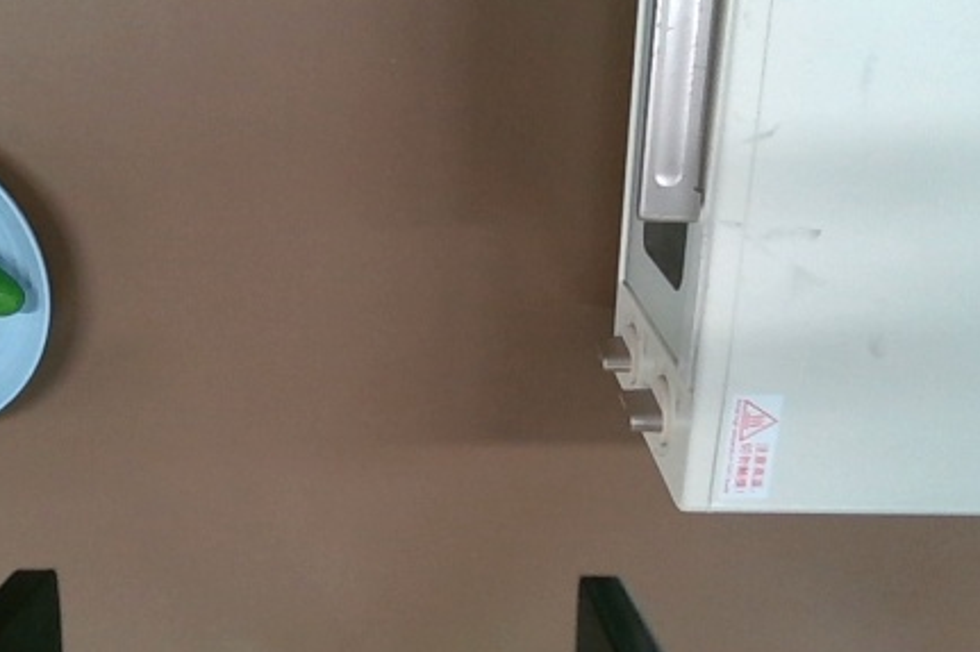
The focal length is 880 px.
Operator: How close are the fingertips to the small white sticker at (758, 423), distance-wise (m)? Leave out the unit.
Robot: 0.307
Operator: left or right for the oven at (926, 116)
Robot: right
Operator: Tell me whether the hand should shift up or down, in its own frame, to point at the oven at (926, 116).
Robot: up
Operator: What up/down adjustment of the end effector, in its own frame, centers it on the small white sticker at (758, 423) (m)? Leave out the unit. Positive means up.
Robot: -0.047
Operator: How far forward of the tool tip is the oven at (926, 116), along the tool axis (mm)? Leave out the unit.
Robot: 215
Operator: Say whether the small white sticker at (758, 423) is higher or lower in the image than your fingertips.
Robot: higher
